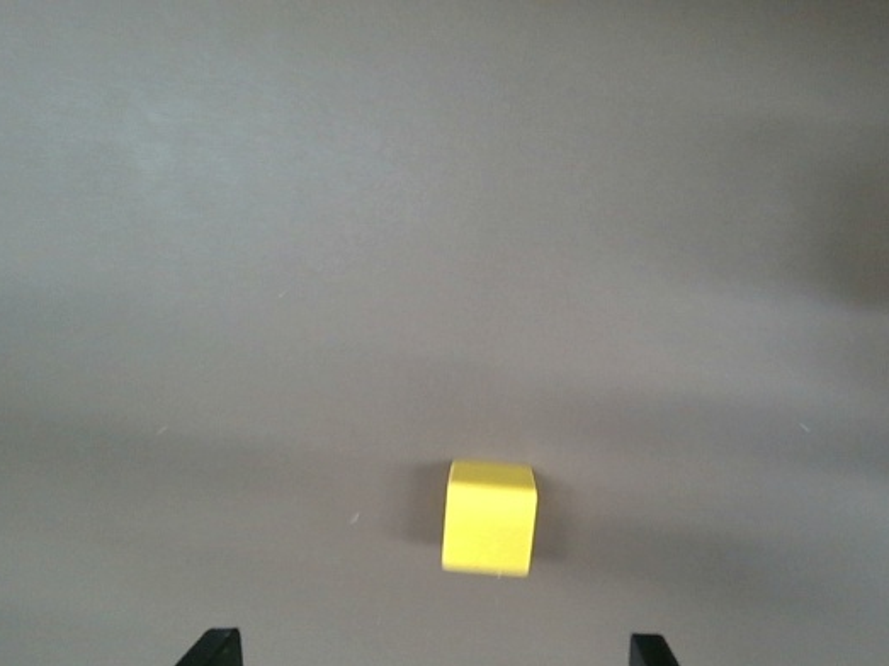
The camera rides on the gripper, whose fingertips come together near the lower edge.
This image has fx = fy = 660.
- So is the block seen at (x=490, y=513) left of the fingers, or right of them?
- Right
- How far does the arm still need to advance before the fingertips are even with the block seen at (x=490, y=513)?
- 8 in
